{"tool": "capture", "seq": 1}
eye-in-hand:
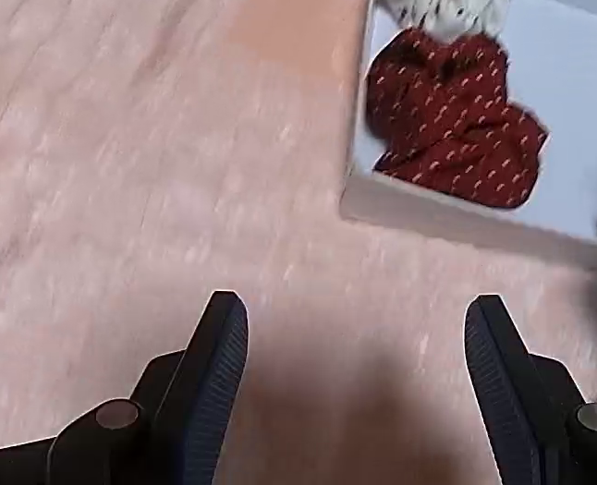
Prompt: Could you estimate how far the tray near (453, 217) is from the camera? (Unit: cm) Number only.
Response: 21.7

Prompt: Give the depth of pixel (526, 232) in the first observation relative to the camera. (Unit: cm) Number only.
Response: 21.4

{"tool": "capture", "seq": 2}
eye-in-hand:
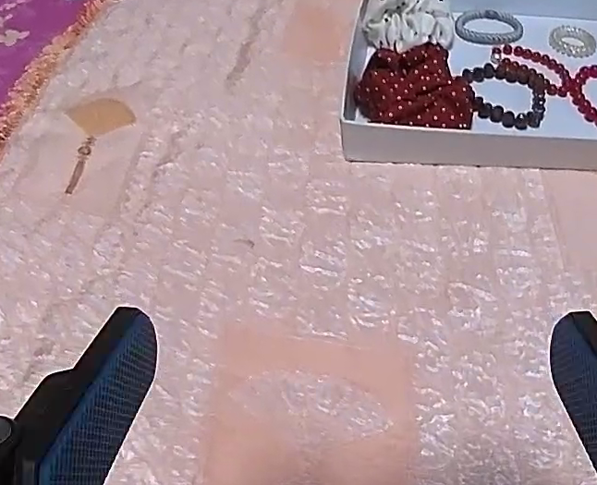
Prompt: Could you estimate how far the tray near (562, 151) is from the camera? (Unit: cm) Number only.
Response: 32.8

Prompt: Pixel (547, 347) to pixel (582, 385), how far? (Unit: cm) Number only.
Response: 18.8

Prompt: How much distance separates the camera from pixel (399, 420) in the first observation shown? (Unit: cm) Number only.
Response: 19.0

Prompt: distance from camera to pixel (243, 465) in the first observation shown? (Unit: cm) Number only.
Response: 17.7

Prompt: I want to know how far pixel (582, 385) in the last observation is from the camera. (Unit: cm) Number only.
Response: 9.5

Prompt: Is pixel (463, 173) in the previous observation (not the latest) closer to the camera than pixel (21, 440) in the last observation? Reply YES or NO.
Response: NO

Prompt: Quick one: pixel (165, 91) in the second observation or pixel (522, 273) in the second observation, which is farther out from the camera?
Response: pixel (165, 91) in the second observation

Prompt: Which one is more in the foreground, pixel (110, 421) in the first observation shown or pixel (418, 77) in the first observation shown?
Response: pixel (110, 421) in the first observation shown

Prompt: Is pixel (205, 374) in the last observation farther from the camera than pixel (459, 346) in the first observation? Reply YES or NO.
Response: YES

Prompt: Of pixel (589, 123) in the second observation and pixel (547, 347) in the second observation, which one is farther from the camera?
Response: pixel (589, 123) in the second observation

